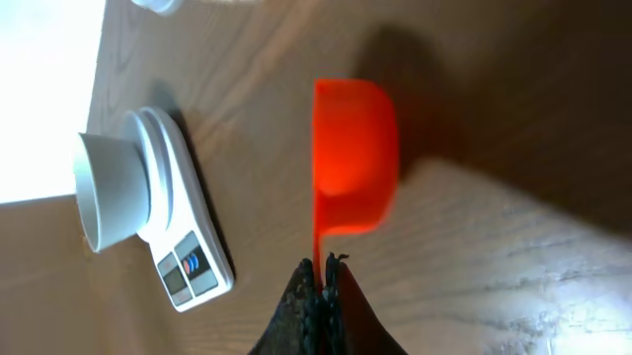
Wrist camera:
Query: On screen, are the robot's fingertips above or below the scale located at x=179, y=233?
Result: Below.
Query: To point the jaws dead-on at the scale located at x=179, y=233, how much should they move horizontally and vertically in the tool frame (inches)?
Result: Left 5.2 inches, then down 4.3 inches.
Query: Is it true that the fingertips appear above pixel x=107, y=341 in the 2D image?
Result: Yes.
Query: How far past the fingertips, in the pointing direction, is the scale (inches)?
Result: Approximately 7.4 inches.
